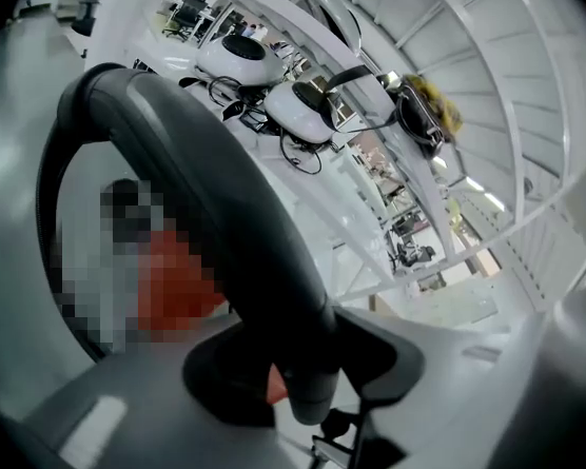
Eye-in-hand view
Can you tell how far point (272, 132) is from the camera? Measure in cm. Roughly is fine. 47
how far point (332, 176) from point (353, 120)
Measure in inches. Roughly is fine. 176
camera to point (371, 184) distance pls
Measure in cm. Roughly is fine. 127
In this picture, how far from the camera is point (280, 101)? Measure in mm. 429
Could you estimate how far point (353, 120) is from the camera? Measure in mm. 3842
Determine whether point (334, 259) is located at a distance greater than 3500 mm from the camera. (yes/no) no
